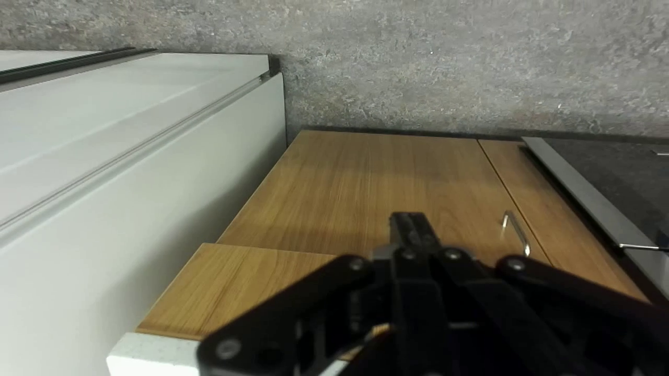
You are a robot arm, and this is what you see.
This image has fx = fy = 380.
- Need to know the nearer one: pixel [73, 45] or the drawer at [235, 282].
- the drawer at [235, 282]
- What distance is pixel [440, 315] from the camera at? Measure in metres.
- 0.091 meters
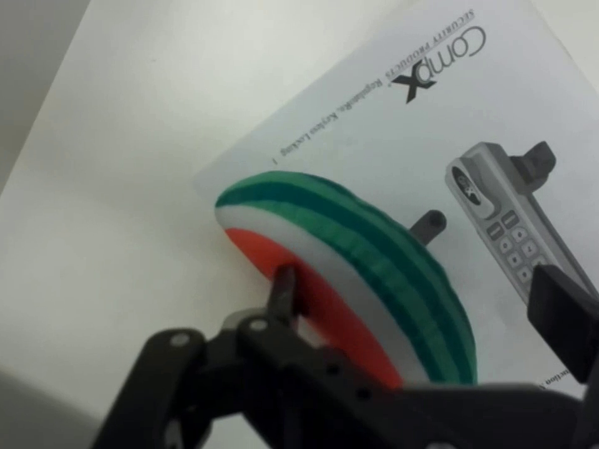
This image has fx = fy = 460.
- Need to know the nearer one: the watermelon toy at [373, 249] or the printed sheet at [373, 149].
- the watermelon toy
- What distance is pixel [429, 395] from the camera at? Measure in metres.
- 0.093 meters
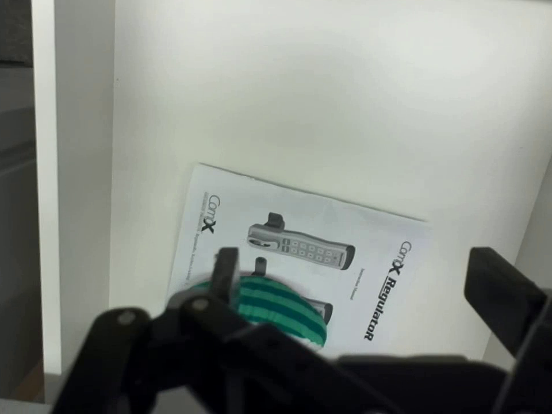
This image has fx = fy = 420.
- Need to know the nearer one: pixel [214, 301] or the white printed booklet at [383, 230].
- pixel [214, 301]
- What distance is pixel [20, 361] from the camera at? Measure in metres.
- 0.473 meters
